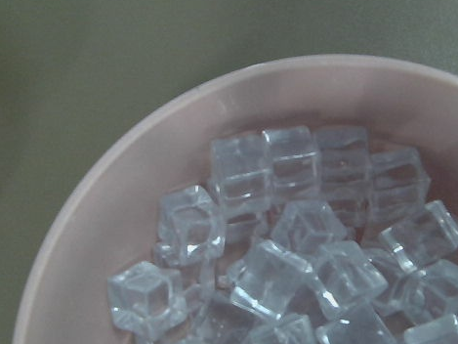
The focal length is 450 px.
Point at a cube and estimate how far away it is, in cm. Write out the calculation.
Location: (147, 304)
Endpoints: (139, 263), (155, 339)
Span in pixels = √((155 − 139)² + (339 − 263)²) = 78 px
Real span ≈ 3.1 cm
Distance from the camera = focal length × real span / span in pixels = 450 × 3.1 / 78 = 17.9 cm
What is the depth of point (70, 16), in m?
0.255
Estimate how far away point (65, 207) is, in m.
0.140
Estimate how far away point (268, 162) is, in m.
0.174
